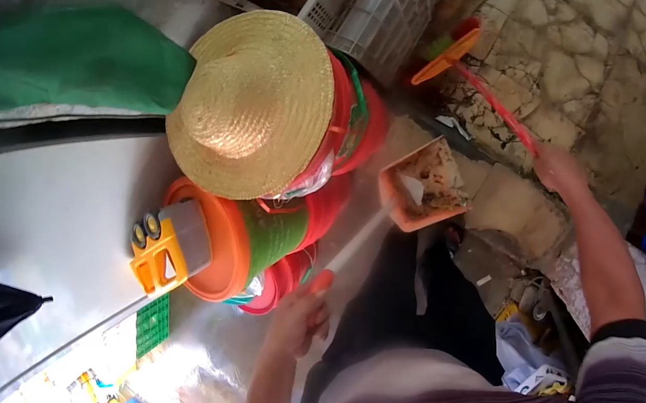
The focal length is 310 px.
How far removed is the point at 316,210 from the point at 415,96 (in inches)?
22.45

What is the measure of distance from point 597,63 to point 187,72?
4.753 ft

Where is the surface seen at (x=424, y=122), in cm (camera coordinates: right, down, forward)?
(35.4, -28.7, 105.0)

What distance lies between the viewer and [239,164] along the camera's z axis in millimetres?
565

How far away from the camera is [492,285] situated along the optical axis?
119.1cm

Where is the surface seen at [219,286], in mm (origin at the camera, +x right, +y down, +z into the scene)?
(-260, 201, 723)

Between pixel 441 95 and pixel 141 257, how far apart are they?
1114 millimetres

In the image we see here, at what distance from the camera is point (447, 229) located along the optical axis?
3.890 feet

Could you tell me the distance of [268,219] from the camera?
2.482 ft

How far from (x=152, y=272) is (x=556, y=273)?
4.040ft

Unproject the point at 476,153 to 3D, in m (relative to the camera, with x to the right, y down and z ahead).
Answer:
(0.524, -0.174, 0.981)

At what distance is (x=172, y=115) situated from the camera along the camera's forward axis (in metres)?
0.575

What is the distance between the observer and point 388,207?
87.5 centimetres

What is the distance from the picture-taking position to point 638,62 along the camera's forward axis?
734mm

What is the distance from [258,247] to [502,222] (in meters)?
0.844

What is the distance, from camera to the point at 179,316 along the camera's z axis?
193.6cm

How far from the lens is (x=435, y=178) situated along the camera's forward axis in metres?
0.997
